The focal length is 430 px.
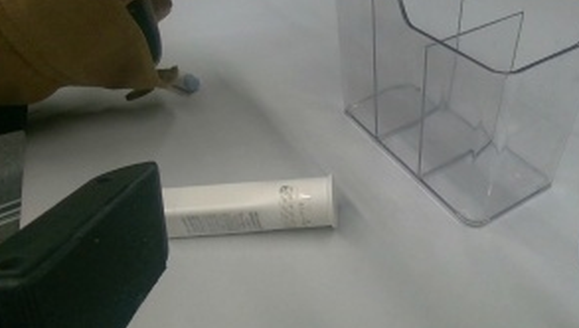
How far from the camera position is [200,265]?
0.210 m

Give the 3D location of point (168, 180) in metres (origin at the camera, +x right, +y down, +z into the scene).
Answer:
(-0.070, 0.010, 0.260)

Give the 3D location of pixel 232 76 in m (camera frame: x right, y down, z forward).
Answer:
(-0.045, -0.070, 0.343)

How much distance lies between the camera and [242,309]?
0.189 metres

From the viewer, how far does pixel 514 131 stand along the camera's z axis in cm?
16.8

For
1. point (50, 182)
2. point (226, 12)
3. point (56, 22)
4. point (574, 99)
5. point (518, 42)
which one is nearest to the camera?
point (574, 99)

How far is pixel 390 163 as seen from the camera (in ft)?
0.803

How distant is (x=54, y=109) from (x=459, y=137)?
0.976 feet

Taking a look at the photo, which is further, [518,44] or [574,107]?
[518,44]

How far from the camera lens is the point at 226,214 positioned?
0.209 m

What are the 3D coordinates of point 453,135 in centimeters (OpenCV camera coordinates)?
(7.3, -1.3, 18.5)

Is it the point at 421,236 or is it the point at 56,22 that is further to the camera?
the point at 56,22

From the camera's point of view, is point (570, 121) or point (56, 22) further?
point (56, 22)

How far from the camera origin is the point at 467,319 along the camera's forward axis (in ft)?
0.557

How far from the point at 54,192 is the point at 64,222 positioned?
0.223 m

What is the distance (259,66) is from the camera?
0.351 metres

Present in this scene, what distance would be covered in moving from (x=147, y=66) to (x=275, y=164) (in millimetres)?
108

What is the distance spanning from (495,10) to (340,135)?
0.371 feet

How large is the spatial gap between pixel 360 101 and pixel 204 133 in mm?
106

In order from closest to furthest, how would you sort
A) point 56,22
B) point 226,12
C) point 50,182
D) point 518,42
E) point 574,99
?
point 574,99 < point 518,42 < point 56,22 < point 50,182 < point 226,12

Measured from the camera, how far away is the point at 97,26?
0.257m

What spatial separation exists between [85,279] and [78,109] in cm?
30.3

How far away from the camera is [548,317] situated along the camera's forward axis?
0.165m
